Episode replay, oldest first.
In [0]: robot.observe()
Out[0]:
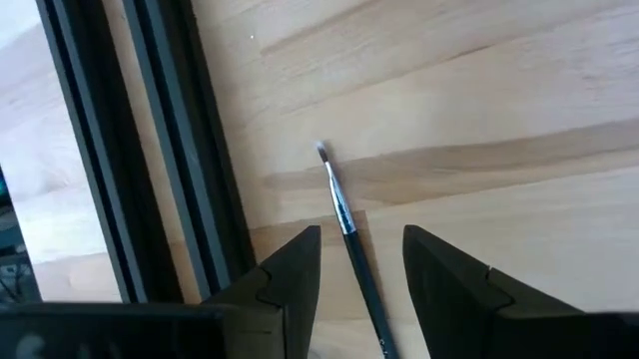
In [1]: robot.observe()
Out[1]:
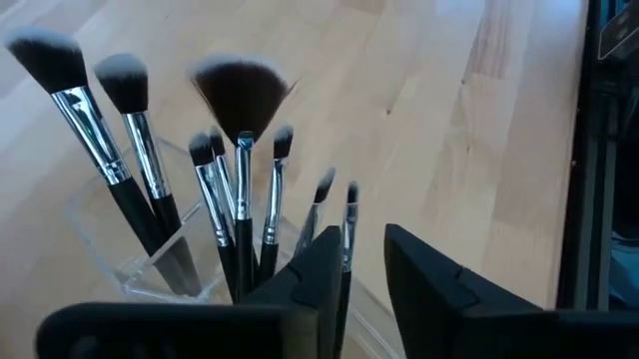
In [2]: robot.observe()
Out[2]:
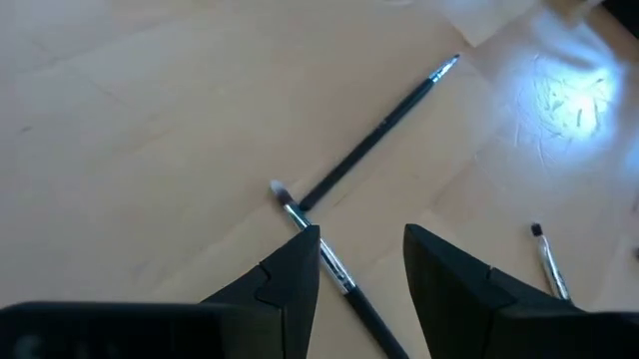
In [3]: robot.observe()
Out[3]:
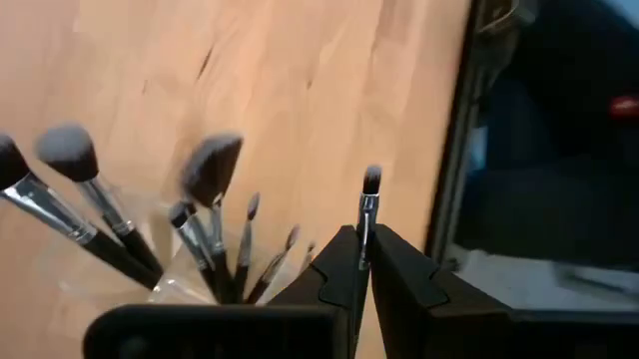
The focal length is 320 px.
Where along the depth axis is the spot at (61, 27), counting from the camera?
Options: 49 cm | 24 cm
24 cm
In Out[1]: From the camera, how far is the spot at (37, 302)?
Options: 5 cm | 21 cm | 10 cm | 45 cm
21 cm
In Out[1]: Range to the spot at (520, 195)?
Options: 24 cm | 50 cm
24 cm
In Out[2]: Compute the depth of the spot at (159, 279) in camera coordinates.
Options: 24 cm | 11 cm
11 cm
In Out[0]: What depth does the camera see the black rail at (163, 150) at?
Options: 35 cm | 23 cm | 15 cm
15 cm
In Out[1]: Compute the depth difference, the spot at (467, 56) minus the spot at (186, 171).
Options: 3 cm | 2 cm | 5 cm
5 cm
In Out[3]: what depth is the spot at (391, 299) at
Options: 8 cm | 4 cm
8 cm
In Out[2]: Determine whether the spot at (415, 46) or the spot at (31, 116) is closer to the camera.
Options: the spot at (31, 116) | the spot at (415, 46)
the spot at (31, 116)
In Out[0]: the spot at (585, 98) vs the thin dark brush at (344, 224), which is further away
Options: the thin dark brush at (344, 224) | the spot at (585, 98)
the thin dark brush at (344, 224)
